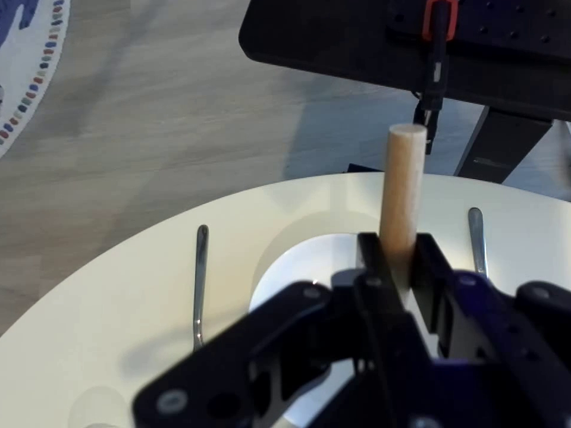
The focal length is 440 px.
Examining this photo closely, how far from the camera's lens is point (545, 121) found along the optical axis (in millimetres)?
540

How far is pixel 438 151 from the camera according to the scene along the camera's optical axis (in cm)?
119.2

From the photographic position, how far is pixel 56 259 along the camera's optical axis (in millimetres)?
1391

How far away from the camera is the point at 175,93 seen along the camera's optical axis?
4.688 ft

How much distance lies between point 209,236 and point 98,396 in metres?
0.206

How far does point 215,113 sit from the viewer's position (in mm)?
1382

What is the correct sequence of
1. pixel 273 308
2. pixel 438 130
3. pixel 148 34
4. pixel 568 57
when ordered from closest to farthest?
pixel 273 308 < pixel 568 57 < pixel 438 130 < pixel 148 34

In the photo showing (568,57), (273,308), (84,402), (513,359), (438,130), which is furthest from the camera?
(438,130)

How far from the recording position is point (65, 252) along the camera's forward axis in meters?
1.389

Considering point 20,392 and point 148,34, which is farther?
point 148,34

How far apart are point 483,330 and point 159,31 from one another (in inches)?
63.30

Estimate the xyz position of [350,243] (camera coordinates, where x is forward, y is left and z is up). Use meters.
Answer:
(0.407, -0.061, -0.028)

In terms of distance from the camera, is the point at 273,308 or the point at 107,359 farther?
the point at 107,359

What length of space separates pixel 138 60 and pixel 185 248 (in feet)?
3.907

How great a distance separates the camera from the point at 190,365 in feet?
0.309

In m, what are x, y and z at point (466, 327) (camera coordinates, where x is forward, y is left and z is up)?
(0.105, -0.045, -0.028)

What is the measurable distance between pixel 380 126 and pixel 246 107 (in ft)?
1.374

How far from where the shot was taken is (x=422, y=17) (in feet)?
1.282

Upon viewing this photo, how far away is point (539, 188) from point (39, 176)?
1.511 meters

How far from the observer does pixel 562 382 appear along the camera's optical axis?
76 millimetres

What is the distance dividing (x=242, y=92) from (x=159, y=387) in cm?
135.8

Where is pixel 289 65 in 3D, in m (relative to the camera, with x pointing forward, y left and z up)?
(0.436, -0.004, 0.148)

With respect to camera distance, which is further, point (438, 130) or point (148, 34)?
point (148, 34)
